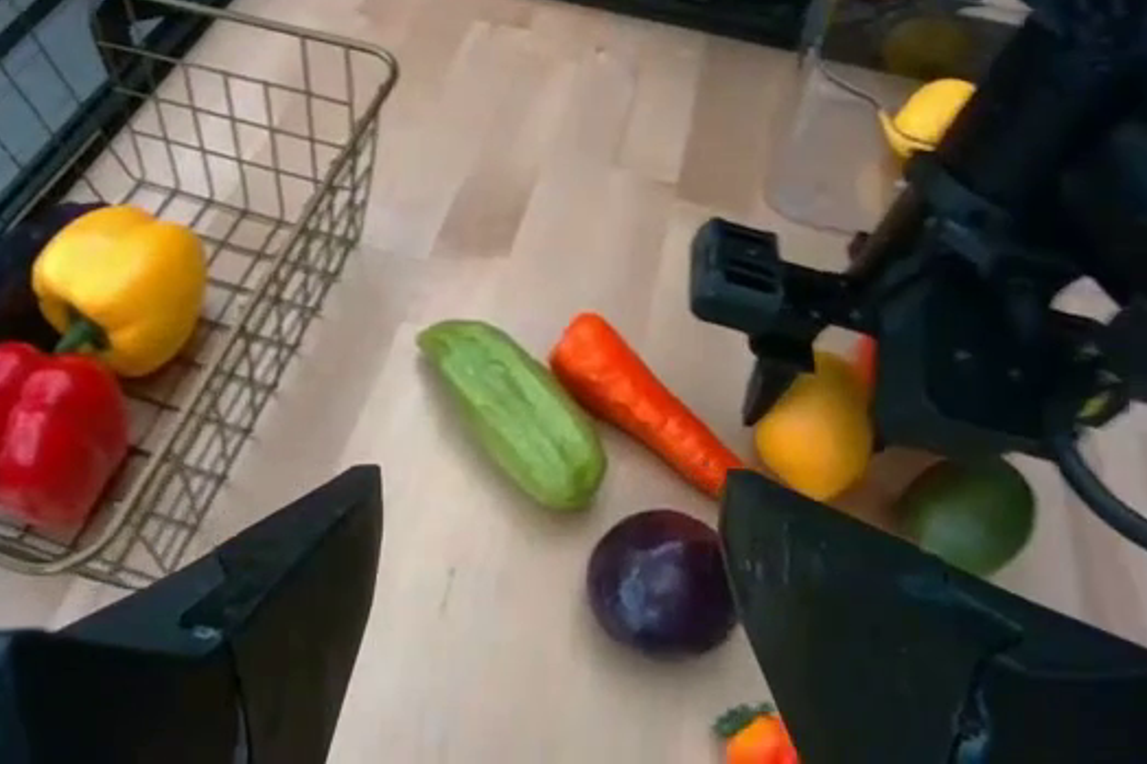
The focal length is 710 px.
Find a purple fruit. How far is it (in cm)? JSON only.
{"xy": [655, 574], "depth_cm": 30.7}
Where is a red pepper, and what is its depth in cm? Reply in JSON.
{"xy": [22, 427], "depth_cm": 29.8}
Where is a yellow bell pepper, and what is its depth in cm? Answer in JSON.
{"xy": [121, 263], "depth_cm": 35.1}
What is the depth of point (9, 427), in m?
0.30
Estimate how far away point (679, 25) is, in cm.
61.2
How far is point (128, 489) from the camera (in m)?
0.36
